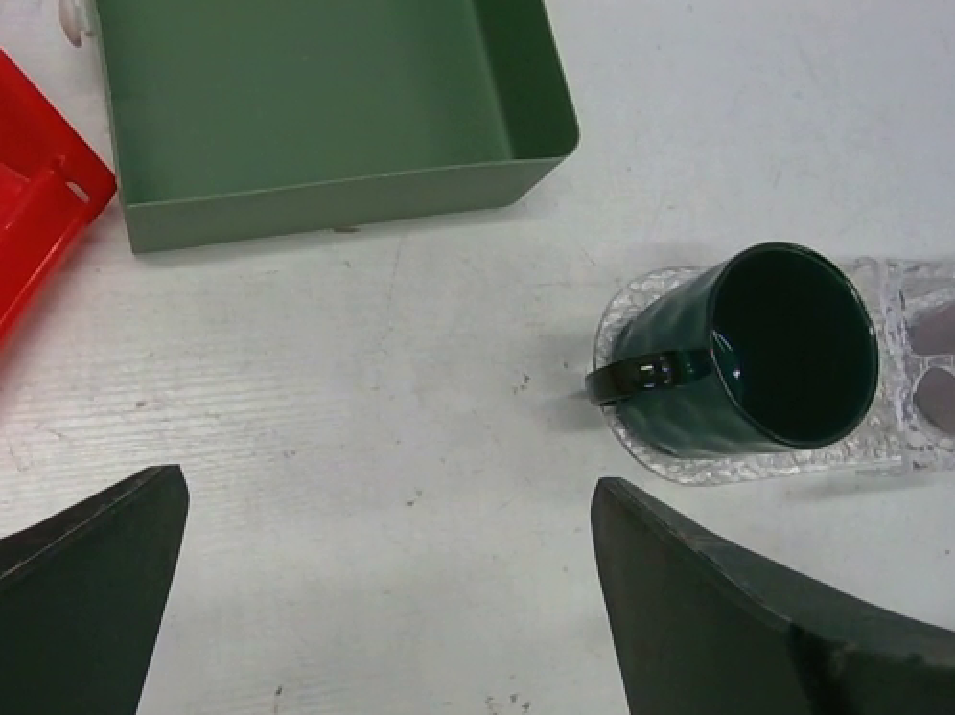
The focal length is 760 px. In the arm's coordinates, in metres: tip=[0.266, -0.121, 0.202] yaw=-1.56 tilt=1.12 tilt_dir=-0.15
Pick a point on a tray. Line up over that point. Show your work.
Tray: at (948, 409)
Spot straight below the gripper: (269, 527)
Offset right in the image ≈ 0.295 m
Offset up in the image ≈ 0.056 m
Image right, in the arm's axes = (cos(yaw), sin(yaw)) = (cos(-1.56), sin(-1.56)) = (0.011, -1.000)
Image up, in the arm's axes = (-sin(yaw), cos(yaw)) = (1.000, 0.011)
Move = offset right × image right + offset up × image up = 0.295 × (0.011, -1.000) + 0.056 × (1.000, 0.011) = (0.059, -0.294) m
Goal = tip + move = (0.266, -0.121) + (0.059, -0.294) = (0.325, -0.415) m
Length of the move = √(0.059² + (-0.294)²) = 0.300 m
Already lined up (within 0.02 m)? 0.300 ≥ 0.02, so no
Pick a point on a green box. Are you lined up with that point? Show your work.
Green box: at (305, 83)
Spot straight below the gripper: (269, 527)
Offset right in the image ≈ 0.005 m
Offset up in the image ≈ 0.211 m
Image right, in the arm's axes = (cos(yaw), sin(yaw)) = (cos(-1.56), sin(-1.56)) = (0.011, -1.000)
Image up, in the arm's axes = (-sin(yaw), cos(yaw)) = (1.000, 0.011)
Move = offset right × image right + offset up × image up = 0.005 × (0.011, -1.000) + 0.211 × (1.000, 0.011) = (0.211, -0.003) m
Goal = tip + move = (0.266, -0.121) + (0.211, -0.003) = (0.477, -0.124) m
Length of the move = √(0.211² + (-0.003)²) = 0.211 m
Lined up (within 0.02 m)? 0.211 ≥ 0.02, so no
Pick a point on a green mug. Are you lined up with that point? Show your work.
Green mug: at (752, 357)
Spot straight below the gripper: (269, 527)
Offset right in the image ≈ 0.235 m
Offset up in the image ≈ 0.089 m
Image right, in the arm's axes = (cos(yaw), sin(yaw)) = (cos(-1.56), sin(-1.56)) = (0.011, -1.000)
Image up, in the arm's axes = (-sin(yaw), cos(yaw)) = (1.000, 0.011)
Move = offset right × image right + offset up × image up = 0.235 × (0.011, -1.000) + 0.089 × (1.000, 0.011) = (0.092, -0.234) m
Goal = tip + move = (0.266, -0.121) + (0.092, -0.234) = (0.358, -0.355) m
Length of the move = √(0.092² + (-0.234)²) = 0.251 m
Lined up (within 0.02 m)? 0.251 ≥ 0.02, so no
